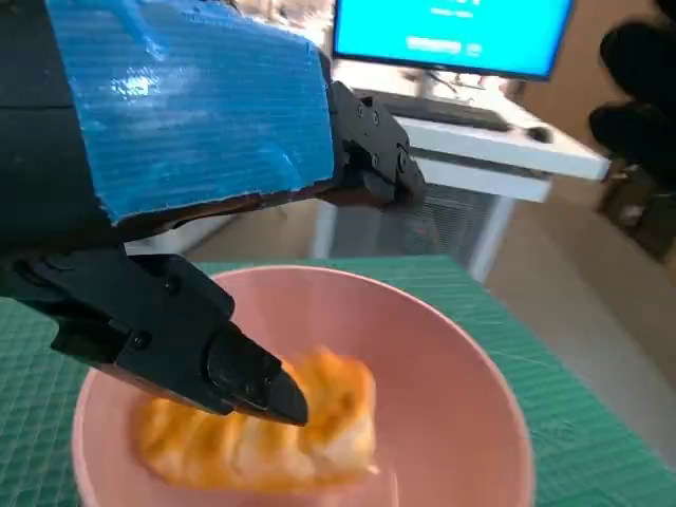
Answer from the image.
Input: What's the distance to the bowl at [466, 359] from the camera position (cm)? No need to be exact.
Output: 23 centimeters.
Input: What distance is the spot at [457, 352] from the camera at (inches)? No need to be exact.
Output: 9 inches.
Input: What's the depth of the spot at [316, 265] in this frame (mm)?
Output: 448 millimeters.
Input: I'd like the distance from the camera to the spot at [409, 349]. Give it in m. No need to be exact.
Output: 0.26 meters.
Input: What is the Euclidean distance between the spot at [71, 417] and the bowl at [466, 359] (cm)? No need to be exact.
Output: 24 centimeters.
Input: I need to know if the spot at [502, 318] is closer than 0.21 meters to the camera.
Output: Nope.
